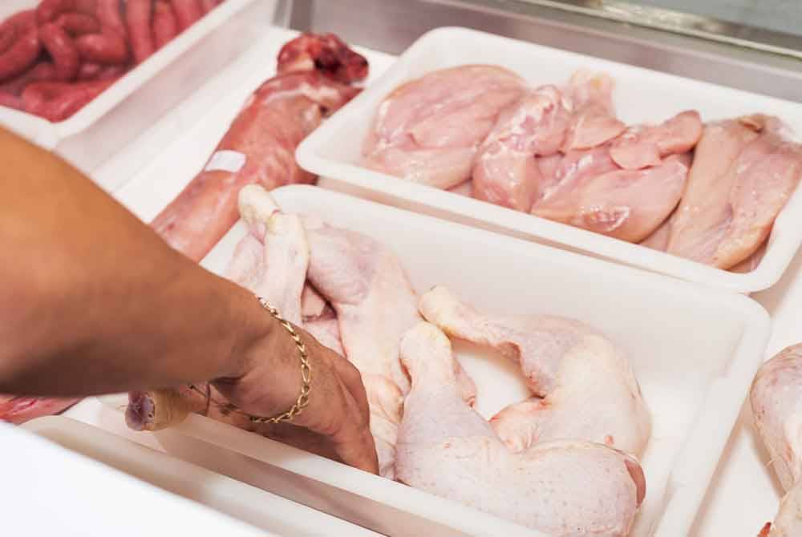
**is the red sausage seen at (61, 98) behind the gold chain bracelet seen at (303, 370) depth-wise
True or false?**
True

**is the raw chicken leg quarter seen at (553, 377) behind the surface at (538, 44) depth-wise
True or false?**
False

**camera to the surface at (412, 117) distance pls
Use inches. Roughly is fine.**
51 inches

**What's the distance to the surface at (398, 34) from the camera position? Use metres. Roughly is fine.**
1.49 metres

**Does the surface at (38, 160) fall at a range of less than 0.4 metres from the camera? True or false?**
False

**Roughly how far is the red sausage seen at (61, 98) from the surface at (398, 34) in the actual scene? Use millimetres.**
355 millimetres

